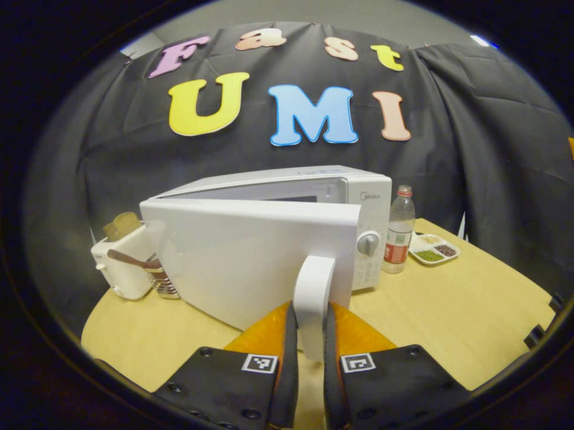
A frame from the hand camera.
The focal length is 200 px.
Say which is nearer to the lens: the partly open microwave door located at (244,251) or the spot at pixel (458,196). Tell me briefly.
Pretty sure it's the partly open microwave door located at (244,251).

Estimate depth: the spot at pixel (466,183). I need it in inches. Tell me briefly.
Looks like 24.3 inches.

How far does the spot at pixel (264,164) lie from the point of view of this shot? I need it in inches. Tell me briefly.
About 29.3 inches from the camera.

